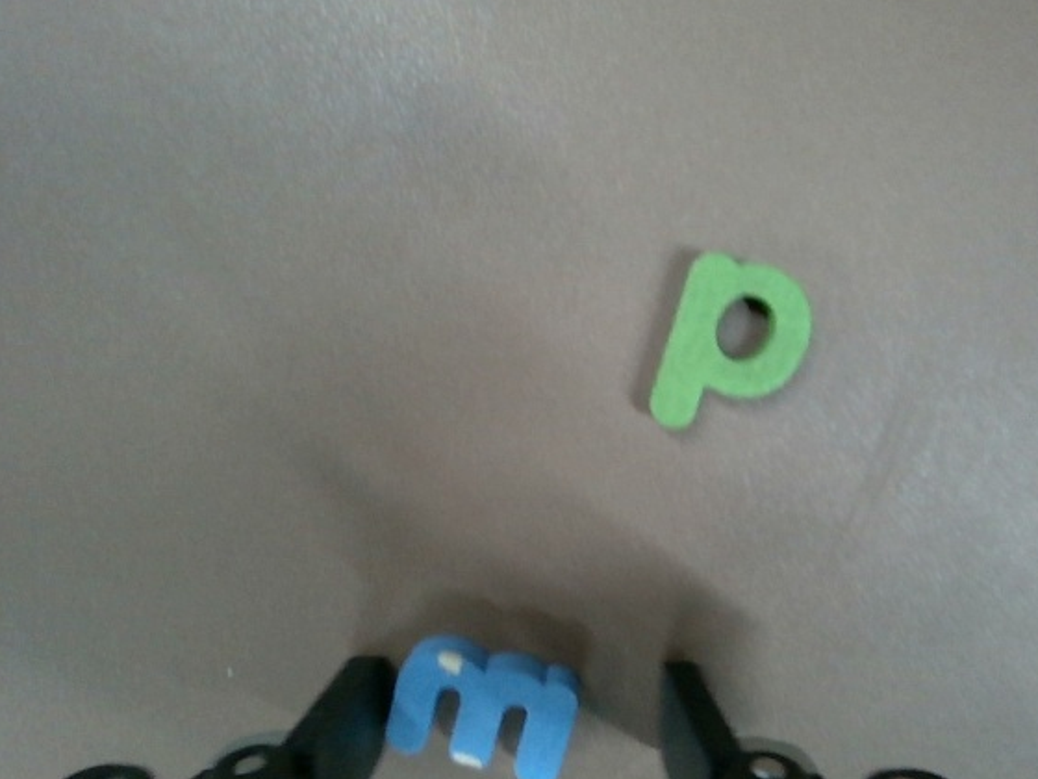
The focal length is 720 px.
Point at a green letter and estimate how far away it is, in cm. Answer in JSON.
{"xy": [696, 366], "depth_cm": 13.0}
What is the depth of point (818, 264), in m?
0.132
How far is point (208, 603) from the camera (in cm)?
14.7
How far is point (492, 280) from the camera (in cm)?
13.4
